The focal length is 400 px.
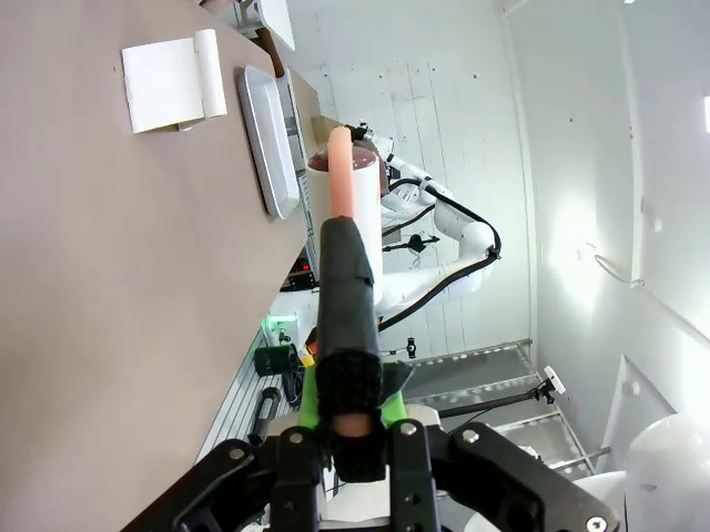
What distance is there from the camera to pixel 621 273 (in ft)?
8.045

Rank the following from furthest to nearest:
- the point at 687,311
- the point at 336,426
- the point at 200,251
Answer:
1. the point at 687,311
2. the point at 200,251
3. the point at 336,426

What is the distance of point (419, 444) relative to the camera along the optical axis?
0.103m

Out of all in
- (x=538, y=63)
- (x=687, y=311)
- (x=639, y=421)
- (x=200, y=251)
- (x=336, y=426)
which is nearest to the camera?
(x=336, y=426)

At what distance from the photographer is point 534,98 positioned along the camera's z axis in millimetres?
3440

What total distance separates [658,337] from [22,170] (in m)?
2.817

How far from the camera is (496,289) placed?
4.478 meters

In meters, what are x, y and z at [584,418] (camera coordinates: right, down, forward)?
(2.059, 1.228, 3.200)

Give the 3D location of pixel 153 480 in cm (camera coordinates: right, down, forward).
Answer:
(-19.6, 18.2, 31.0)

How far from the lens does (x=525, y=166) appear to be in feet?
13.088

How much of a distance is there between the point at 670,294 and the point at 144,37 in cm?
261.7

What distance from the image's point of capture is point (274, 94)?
1.008 meters

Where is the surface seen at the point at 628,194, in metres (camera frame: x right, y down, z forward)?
(1.779, -0.614, 2.228)

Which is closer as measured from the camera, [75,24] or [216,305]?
[75,24]

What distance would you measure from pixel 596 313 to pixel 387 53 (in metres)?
3.183

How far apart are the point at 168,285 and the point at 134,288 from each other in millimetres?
65

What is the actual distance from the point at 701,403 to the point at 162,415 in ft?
8.008

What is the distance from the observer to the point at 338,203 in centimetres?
18.8

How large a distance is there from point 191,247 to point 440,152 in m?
3.894

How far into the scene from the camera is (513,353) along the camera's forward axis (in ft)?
15.391

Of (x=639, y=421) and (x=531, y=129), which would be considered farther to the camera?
(x=531, y=129)

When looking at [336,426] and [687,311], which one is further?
[687,311]

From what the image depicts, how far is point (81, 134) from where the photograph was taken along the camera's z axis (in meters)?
0.279
